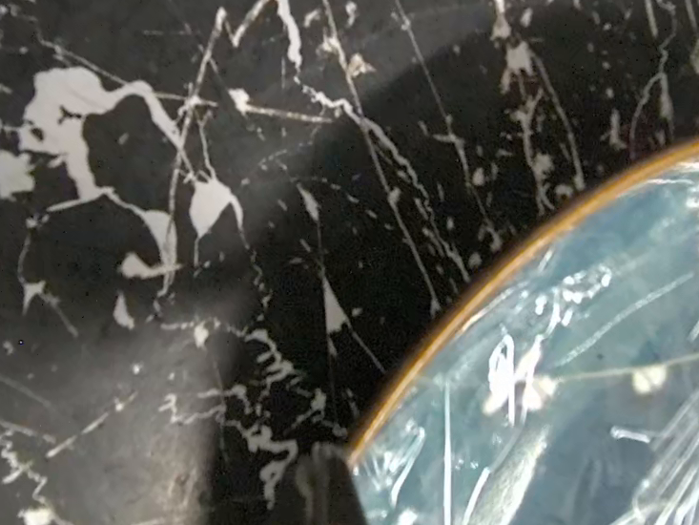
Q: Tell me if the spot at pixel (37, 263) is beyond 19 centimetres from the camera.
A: no
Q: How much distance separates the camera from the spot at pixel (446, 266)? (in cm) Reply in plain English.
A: The spot at pixel (446, 266) appears at a camera distance of 13.8 centimetres.
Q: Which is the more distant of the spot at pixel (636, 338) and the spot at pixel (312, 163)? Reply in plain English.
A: Depth comparison of the spot at pixel (636, 338) and the spot at pixel (312, 163): the farther is the spot at pixel (636, 338).
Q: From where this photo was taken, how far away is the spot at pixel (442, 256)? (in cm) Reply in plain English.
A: The depth of the spot at pixel (442, 256) is 13.7 centimetres.
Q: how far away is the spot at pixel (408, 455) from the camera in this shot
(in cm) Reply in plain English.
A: The spot at pixel (408, 455) is at a depth of 13.0 centimetres.
